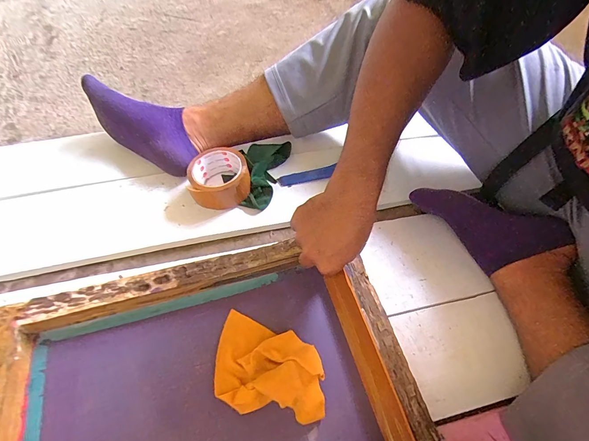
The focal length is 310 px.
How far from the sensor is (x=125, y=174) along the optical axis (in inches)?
21.81

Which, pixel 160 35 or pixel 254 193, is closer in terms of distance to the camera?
pixel 254 193

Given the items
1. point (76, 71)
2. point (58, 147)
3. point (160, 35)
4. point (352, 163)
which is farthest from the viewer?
point (160, 35)

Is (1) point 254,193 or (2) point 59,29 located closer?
(1) point 254,193

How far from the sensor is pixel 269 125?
1.833 ft

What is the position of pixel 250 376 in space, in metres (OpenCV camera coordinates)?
(-0.051, 0.184, 0.363)

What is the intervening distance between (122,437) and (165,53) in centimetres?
79.4

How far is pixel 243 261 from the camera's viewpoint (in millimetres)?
429

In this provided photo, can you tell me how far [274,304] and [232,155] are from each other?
0.26 meters

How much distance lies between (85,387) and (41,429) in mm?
53

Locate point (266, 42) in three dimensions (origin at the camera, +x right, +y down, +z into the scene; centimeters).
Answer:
(-7.2, -47.3, 86.2)

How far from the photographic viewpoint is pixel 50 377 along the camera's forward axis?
374 millimetres

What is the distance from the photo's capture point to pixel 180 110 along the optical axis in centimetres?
55.2

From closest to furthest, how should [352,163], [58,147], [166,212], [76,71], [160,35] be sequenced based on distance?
[352,163] → [166,212] → [58,147] → [76,71] → [160,35]

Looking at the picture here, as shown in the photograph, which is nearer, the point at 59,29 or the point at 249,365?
the point at 249,365

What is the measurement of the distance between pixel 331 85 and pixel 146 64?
19.24 inches

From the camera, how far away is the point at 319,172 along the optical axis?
1.885 ft

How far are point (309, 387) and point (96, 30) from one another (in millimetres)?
966

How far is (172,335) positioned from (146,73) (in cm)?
60.8

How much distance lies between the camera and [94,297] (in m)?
0.39

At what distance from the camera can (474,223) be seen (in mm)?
470

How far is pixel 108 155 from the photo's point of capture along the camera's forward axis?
0.59 meters

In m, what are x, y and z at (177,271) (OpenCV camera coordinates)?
(-0.152, 0.068, 0.415)
